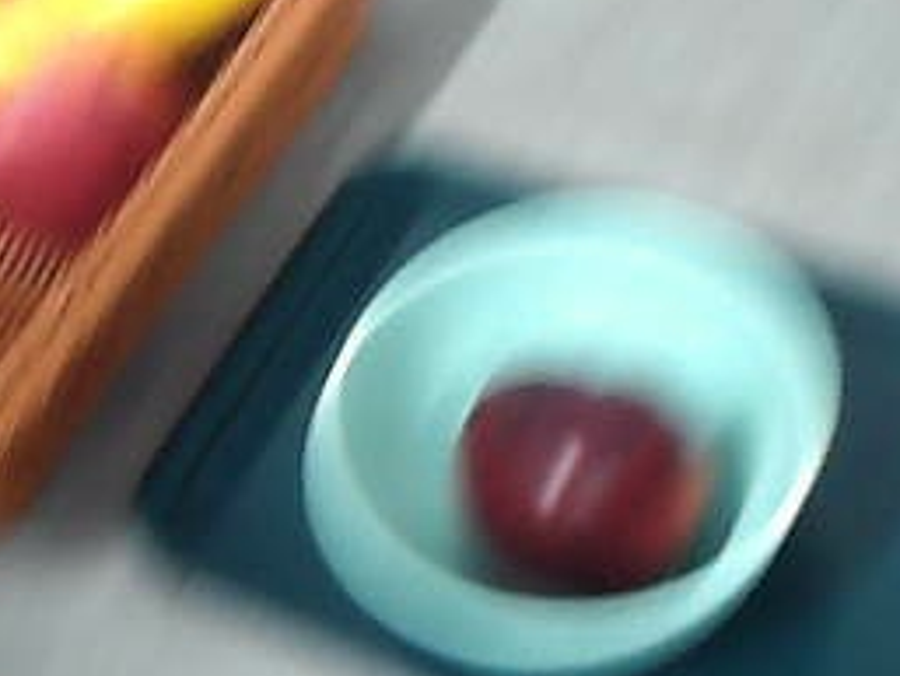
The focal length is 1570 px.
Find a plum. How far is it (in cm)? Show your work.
Position in the image: (590, 492)
Edge pixels: (459, 464), (703, 513)
Apparent size = √((703 − 459)² + (513 − 464)²) = 249 px
Physical size ≈ 5.9 cm
Distance = focal length × physical size ÷ apparent size = 1570 × 5.9 ÷ 249 = 37.2 cm
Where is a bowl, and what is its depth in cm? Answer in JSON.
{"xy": [642, 292], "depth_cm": 40.0}
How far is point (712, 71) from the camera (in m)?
0.491
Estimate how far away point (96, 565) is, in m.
0.450
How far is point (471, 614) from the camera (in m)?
0.360
